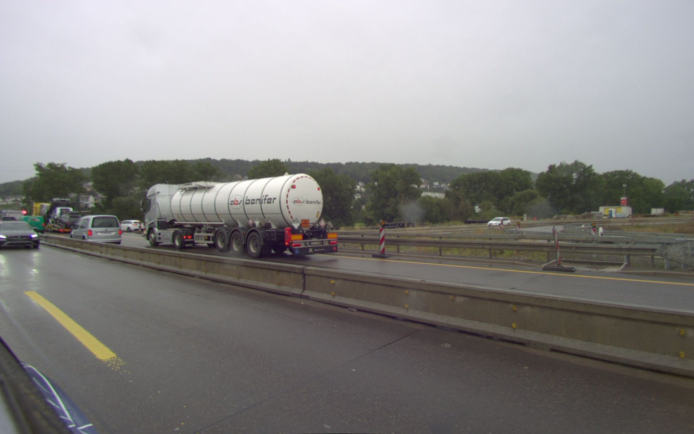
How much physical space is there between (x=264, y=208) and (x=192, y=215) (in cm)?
639

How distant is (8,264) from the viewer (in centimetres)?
1315

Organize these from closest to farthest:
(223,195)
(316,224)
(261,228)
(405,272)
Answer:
(405,272), (316,224), (261,228), (223,195)

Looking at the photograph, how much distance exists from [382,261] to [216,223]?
8936mm

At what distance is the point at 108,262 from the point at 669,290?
1687 cm

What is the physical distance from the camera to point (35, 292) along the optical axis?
300 inches

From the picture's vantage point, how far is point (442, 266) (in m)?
11.6

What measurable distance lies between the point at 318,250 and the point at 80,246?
1259 cm

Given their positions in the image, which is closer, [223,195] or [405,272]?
[405,272]

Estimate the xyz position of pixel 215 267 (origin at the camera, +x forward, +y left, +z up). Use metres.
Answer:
(8.89, 3.10, -1.23)

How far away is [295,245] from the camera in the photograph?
15283 millimetres

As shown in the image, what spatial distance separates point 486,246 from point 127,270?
12.2 metres

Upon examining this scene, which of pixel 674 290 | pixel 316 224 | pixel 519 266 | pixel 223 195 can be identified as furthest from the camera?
pixel 223 195

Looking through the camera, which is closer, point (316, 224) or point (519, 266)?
point (519, 266)

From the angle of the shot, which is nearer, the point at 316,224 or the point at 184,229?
the point at 316,224

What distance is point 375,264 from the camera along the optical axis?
39.7 ft

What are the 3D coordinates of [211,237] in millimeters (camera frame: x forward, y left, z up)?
(17147, 6187, -1012)

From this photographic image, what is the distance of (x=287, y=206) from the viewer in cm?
1338

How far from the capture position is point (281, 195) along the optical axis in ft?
44.6

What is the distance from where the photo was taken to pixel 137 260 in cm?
1223

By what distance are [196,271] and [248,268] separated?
241 cm

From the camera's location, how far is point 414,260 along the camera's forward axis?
13.8m

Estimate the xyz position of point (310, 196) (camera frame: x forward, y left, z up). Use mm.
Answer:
(13347, 1157, 674)
